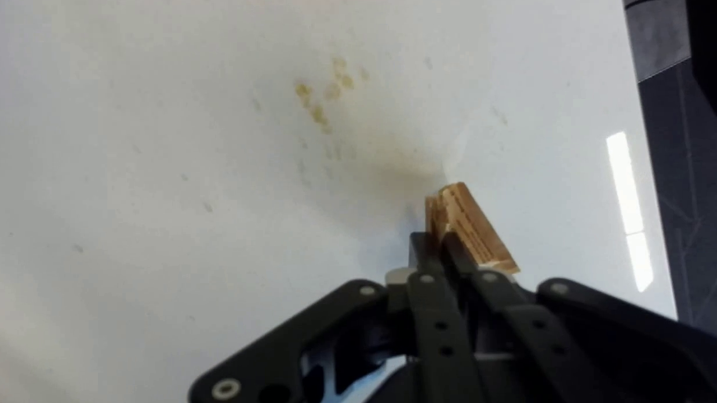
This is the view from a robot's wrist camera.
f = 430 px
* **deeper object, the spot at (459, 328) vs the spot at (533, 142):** The spot at (533, 142).
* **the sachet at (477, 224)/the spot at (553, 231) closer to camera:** The sachet at (477, 224).
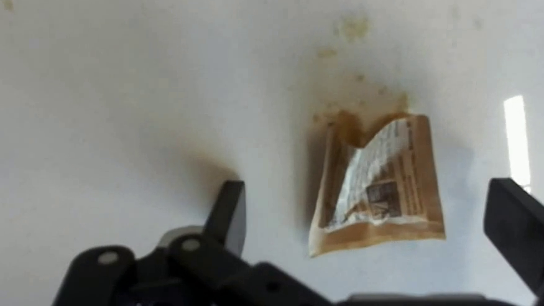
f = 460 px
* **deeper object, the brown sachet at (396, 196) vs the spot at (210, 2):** The brown sachet at (396, 196).
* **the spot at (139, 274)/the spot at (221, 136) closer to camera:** The spot at (139, 274).
